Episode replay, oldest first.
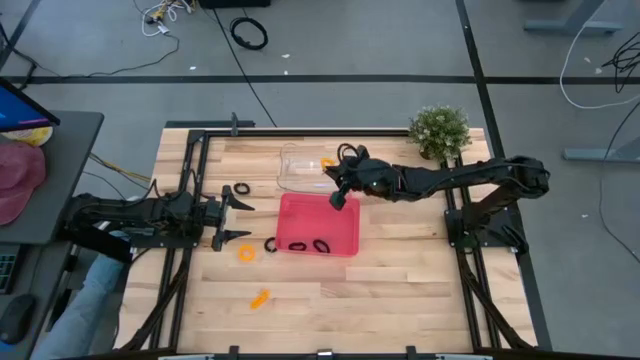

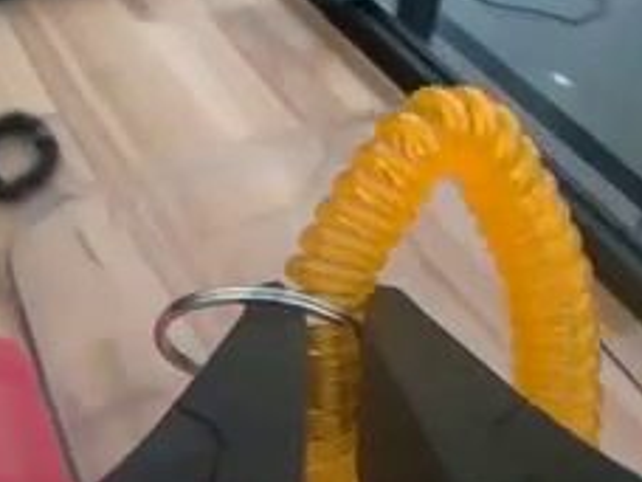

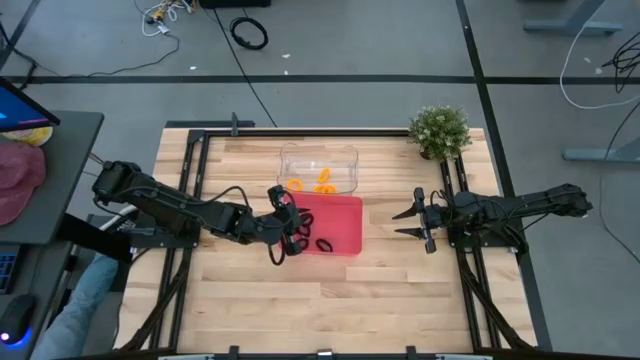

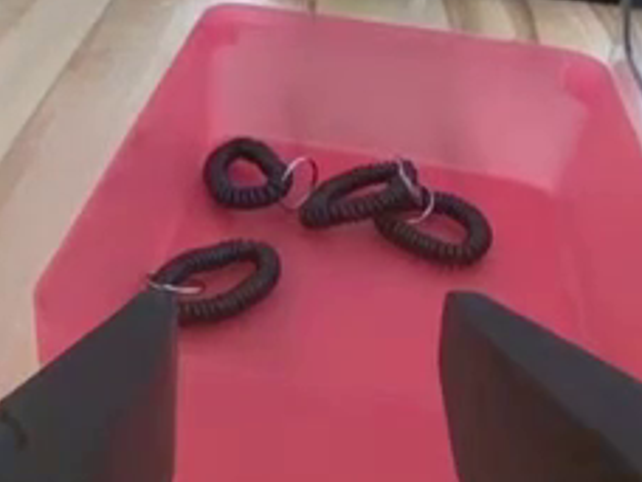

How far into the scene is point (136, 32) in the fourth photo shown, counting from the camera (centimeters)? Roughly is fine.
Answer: 56
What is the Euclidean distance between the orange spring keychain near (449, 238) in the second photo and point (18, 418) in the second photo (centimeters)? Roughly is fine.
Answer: 22
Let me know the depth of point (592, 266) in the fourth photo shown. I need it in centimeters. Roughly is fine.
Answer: 38
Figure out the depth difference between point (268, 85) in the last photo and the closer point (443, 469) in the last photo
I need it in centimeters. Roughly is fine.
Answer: 21
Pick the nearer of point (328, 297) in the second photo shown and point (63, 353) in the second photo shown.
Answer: point (328, 297) in the second photo shown
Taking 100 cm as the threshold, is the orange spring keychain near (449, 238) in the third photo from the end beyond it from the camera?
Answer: no
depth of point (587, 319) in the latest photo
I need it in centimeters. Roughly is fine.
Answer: 37
